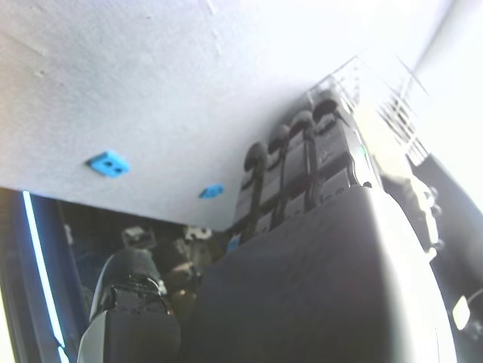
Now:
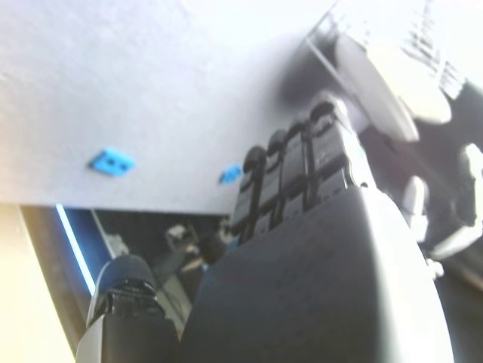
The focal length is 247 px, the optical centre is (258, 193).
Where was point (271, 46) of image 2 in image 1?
[278, 93]
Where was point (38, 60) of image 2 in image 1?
[78, 67]
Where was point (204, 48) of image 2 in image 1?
[224, 85]
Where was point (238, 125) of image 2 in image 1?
[232, 150]
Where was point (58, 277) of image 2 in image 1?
[11, 263]
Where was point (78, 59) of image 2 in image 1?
[114, 73]
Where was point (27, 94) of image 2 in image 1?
[56, 92]
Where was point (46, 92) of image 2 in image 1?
[74, 94]
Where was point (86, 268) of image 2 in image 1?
[42, 258]
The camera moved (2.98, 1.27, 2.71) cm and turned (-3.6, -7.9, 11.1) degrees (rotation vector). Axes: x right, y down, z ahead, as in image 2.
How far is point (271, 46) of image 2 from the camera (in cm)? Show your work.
Match in image 1: (278, 93)
Lens distortion: small
Without the rotation = (278, 93) rotated by (3.6, 7.9, -11.1) degrees = (291, 67)
Shift in y = 67 - 46 = 21 px
Pixels from centre = 67 - 193 = -126 px
Depth = (focal length * move down - pixels from centre * move ahead) / shift = (247 * 1.27 - (-126) * 2.71) / 21 = (313.69 - (-341.46)) / 21 = 655.15 / 21 = 31.2 cm
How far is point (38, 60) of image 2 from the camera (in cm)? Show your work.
Match in image 1: (78, 67)
Lens distortion: too large to triangulate
Depth ~ 17.5 cm
